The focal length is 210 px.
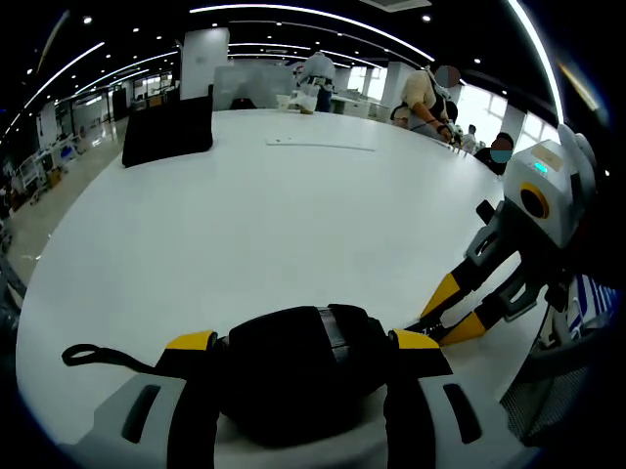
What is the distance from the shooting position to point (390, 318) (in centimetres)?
16.5

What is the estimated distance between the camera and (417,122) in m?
1.113

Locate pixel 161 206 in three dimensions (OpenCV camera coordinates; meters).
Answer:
(-0.201, -0.043, 0.231)

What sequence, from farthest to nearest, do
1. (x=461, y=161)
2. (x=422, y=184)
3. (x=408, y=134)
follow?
(x=408, y=134) → (x=461, y=161) → (x=422, y=184)

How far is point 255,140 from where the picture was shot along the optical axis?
45.6 centimetres

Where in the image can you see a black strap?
(99,357)

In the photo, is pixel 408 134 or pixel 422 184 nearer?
pixel 422 184

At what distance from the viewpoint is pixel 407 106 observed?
3.676ft

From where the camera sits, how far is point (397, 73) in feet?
12.923

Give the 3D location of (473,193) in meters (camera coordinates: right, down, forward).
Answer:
(0.498, -0.132, 0.466)

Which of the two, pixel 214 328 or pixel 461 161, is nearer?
pixel 214 328

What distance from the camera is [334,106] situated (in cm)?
287.8

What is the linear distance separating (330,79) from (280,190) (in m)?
2.675

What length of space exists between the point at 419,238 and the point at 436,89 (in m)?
1.421

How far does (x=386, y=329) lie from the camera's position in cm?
15.7

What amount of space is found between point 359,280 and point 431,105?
4.793 feet

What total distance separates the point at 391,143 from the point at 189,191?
2.201 feet

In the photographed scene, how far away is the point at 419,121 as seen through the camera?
3.616 ft
